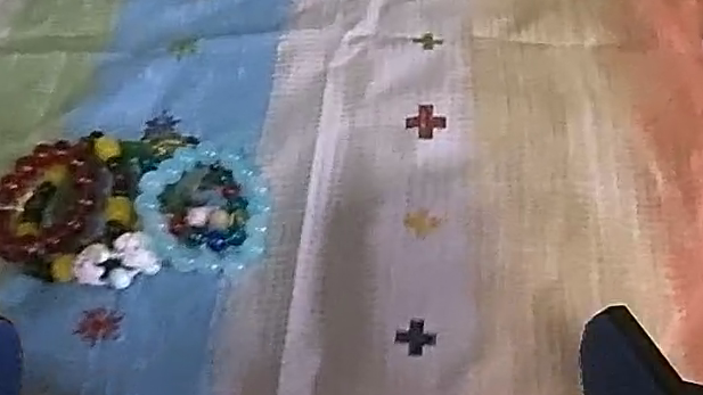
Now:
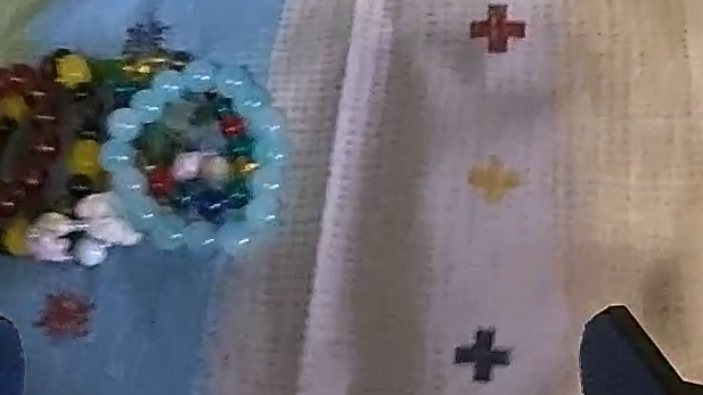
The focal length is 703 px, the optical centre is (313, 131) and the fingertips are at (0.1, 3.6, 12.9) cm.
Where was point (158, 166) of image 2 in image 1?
[177, 215]
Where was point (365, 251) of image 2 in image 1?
[329, 272]
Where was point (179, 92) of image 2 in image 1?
[192, 163]
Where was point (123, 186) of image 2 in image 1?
[151, 226]
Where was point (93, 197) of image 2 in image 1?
[126, 235]
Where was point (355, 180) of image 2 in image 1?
[322, 225]
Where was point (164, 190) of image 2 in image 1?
[181, 231]
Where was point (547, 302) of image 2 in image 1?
[462, 303]
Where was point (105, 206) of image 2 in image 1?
[136, 241]
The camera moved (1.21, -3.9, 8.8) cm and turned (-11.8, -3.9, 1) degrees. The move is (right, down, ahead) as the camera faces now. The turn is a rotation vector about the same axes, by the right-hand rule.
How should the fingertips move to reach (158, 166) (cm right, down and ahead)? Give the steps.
In image 1: (177, 215)
Lens distortion: small
With the camera's turn undone = (177, 215) rotated by (11.8, 3.9, -1) degrees = (227, 71)
Disparity in y = 71 - 166 = -95 px
Pixels from centre = 71 - 131 = -60 px
Depth = (focal length * move down - pixels from centre * move ahead) / disparity = (703 * (-3.9) - (-60) * 8.8) / (-95) = (-2741.7 - (-528)) / (-95) = -2213.7 / (-95) = 23.3 cm
Right of the camera = (x - centre x) * depth / focal length = (158 - 313) * 23.3 / 703 = -5.1 cm
Down from the camera = (y - centre y) * depth / focal length = (166 - 131) * 23.3 / 703 = 1.2 cm
Offset = (right, down, depth) - fingertips = (-5.1, 1.2, 23.3) - (0.1, 3.6, 12.9) = (-5.2, -2.4, 10.4) cm
Between the fingers? no
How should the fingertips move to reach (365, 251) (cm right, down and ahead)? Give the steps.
In image 1: (329, 272)
Lens distortion: small
With the camera's turn undone = (329, 272) rotated by (11.8, 3.9, -1) degrees = (378, 125)
Disparity in y = 125 - 251 = -126 px
Pixels from centre = 125 - 131 = -6 px
Depth = (focal length * move down - pixels from centre * move ahead) / disparity = (703 * (-3.9) - (-6) * 8.8) / (-126) = (-2741.7 - (-52.8)) / (-126) = -2688.9 / (-126) = 21.3 cm
Right of the camera = (x - centre x) * depth / focal length = (365 - 313) * 21.3 / 703 = 1.6 cm
Down from the camera = (y - centre y) * depth / focal length = (251 - 131) * 21.3 / 703 = 3.6 cm
Offset = (right, down, depth) - fingertips = (1.6, 3.6, 21.3) - (0.1, 3.6, 12.9) = (1.5, 0.0, 8.4) cm
Between the fingers? no
